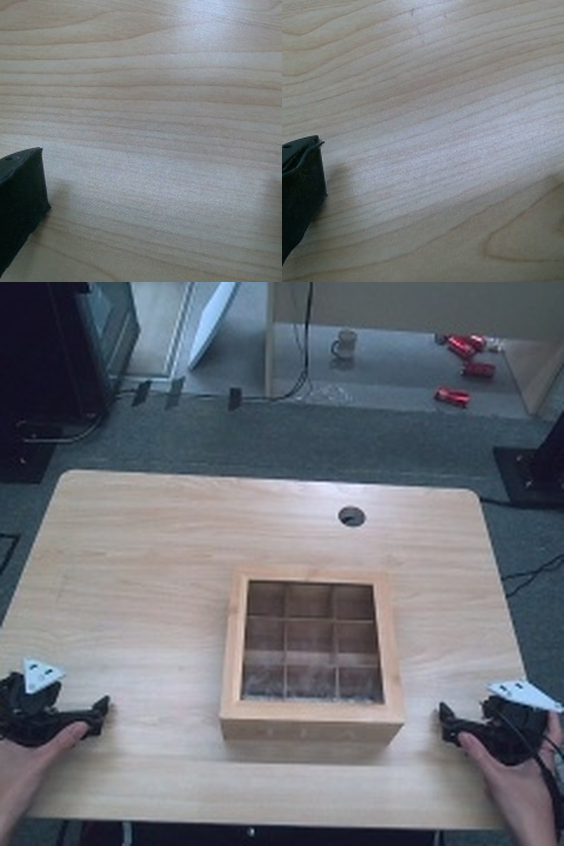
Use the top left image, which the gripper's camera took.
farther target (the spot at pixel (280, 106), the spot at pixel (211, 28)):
the spot at pixel (211, 28)
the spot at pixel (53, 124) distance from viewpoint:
4.5 inches
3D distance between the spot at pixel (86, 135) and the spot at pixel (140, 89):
1.3 inches
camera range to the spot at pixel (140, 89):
4.7 inches
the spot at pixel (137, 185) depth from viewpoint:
3.9 inches
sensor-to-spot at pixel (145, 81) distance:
4.8 inches
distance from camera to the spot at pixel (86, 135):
4.3 inches
